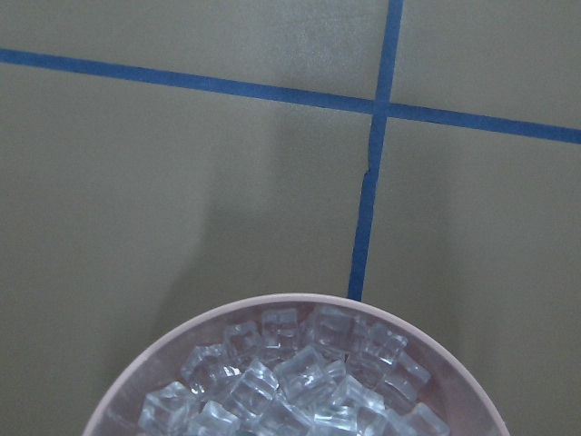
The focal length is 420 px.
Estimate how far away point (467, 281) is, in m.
0.282
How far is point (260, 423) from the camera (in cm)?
22.4
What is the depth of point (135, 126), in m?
0.289
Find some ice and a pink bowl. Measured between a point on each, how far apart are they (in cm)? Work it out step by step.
Ice: pixel (214, 421), depth: about 22.7 cm
Pink bowl: pixel (452, 392), depth: about 21.2 cm
Gap across the image: about 12.5 cm
Depth gap = 22.7 - 21.2 = 1.5 cm
Distance = sqrt(gap across the image^2 + depth gap^2) = sqrt(12.5^2 + 1.5^2) = 12.6 cm
